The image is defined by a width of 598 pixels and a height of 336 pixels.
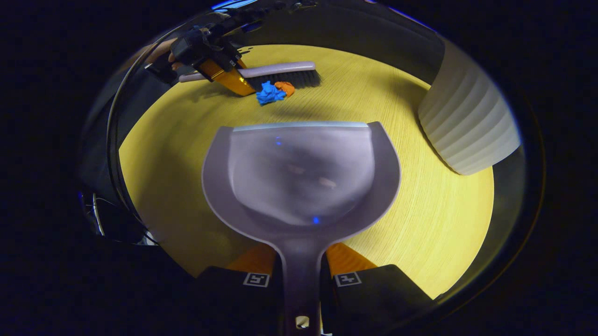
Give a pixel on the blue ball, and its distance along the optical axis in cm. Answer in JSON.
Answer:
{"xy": [270, 93], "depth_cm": 20.0}

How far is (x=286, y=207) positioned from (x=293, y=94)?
0.650 ft

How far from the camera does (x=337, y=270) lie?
0.246 ft

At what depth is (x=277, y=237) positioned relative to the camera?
0.118m

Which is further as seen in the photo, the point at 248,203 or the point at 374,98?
the point at 374,98

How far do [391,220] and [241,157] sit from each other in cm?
19.4

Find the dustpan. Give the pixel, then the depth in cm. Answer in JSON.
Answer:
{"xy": [301, 177], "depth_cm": 15.8}

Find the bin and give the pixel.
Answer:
[469,126]

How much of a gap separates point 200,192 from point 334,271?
0.187 metres

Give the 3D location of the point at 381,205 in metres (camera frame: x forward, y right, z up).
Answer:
(0.115, 0.072, -0.034)

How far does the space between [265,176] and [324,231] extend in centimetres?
9.0

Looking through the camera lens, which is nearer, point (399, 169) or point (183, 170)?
point (399, 169)

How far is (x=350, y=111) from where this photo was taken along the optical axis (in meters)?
0.198

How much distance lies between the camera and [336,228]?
126mm

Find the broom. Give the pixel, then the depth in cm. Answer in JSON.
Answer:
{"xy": [275, 74], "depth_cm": 19.2}

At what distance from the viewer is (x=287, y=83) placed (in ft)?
0.663

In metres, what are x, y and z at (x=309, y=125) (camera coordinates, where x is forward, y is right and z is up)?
(0.164, 0.011, 0.060)

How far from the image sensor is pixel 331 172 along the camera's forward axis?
0.513ft

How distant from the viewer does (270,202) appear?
0.150 m

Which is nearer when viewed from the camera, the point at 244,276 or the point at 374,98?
the point at 244,276

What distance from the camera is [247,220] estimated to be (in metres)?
0.132
